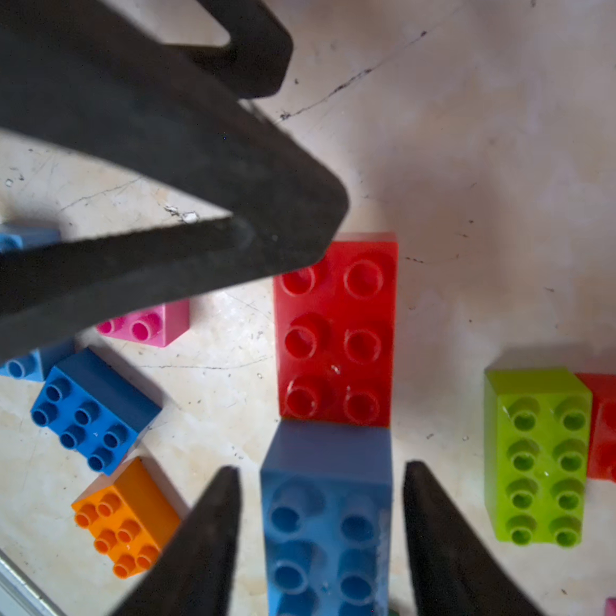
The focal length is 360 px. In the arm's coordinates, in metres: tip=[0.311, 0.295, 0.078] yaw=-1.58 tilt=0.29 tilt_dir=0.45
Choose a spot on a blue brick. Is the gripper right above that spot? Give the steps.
Blue brick: at (326, 469)
Spot straight below the gripper: (319, 497)
Error right in the image: about 0.003 m
Error up in the image: about 0.015 m
Image right, in the arm's axes = (cos(yaw), sin(yaw)) = (cos(-1.58), sin(-1.58)) = (-0.009, -1.000)
Image up, in the arm's axes = (-sin(yaw), cos(yaw)) = (1.000, -0.009)
Move = error right * image right + error up * image up = 0.003 * (-0.009, -1.000) + 0.015 * (1.000, -0.009) = (0.015, -0.003) m
Target = tip + move = (0.311, 0.295) + (0.015, -0.003) = (0.326, 0.292) m
Length of the move = sqrt(0.015^2 + (-0.003)^2) = 0.015 m
Lined up (within 0.02 m)? 0.015 < 0.02, so yes
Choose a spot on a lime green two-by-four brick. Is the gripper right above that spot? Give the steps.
Lime green two-by-four brick: at (538, 403)
Spot straight below the gripper: (319, 497)
Error right in the image: about 0.075 m
Error up in the image: about 0.007 m
Image right, in the arm's axes = (cos(yaw), sin(yaw)) = (cos(-1.58), sin(-1.58)) = (-0.009, -1.000)
Image up, in the arm's axes = (-sin(yaw), cos(yaw)) = (1.000, -0.009)
Move = error right * image right + error up * image up = 0.075 * (-0.009, -1.000) + 0.007 * (1.000, -0.009) = (0.006, -0.075) m
Target = tip + move = (0.311, 0.295) + (0.006, -0.075) = (0.317, 0.220) m
Length of the move = sqrt(0.006^2 + (-0.075)^2) = 0.075 m
Lined up (within 0.02 m)? 0.075 >= 0.02, so no
